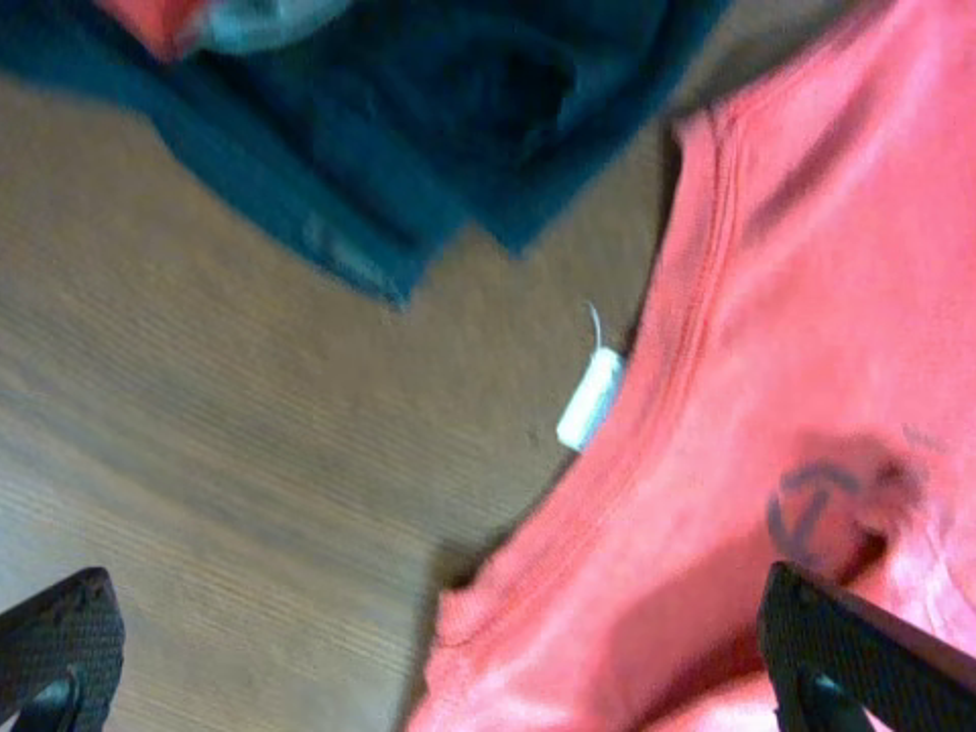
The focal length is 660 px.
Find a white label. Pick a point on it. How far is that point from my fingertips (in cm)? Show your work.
Where the fingertips would meet: pixel (438, 601), depth: about 9.5 cm
White label: pixel (590, 405), depth: about 21.8 cm
Forward = object depth - fingertip depth = 21.8 - 9.5 = 12.3 cm
Right of the fingertips: about 4.9 cm
Down from the fingertips: about -2.1 cm
Distance = sqrt(forward^2 + right^2 + down^2) = sqrt(12.3^2 + 4.9^2 + (-2.1)^2) = 13.4 cm
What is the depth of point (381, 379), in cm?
20.9
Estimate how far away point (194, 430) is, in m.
0.203
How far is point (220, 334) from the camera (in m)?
0.202
